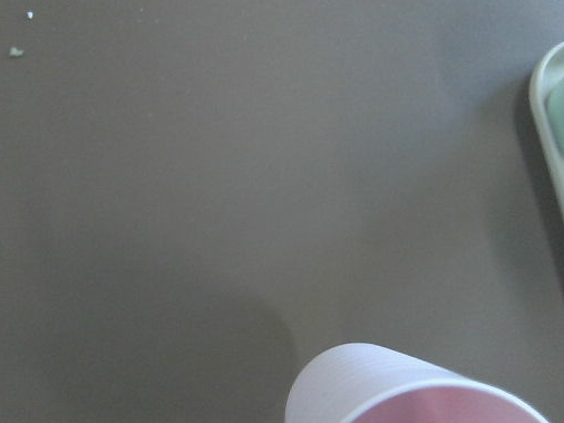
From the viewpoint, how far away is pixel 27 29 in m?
0.249

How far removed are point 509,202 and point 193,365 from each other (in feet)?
0.626

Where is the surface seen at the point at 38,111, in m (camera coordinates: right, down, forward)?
(-0.118, -0.048, 0.245)

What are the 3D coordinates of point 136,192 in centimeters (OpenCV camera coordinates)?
(-7.1, -0.9, 24.9)

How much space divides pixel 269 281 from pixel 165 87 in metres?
0.111

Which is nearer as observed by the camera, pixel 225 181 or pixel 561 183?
pixel 225 181

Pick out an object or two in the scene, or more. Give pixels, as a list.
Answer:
- pink cup (423, 414)

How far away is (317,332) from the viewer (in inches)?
10.17

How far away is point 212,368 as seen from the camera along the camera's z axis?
0.245m

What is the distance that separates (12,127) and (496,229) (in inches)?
10.01

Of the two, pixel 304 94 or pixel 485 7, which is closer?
pixel 304 94

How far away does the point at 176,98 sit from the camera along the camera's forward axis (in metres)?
0.260

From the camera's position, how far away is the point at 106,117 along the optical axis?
25.1 centimetres

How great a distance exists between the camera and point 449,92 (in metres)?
0.295

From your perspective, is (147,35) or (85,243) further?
(147,35)

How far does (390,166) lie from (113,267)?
0.151m

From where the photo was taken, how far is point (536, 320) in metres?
0.285

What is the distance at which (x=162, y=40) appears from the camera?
263 millimetres
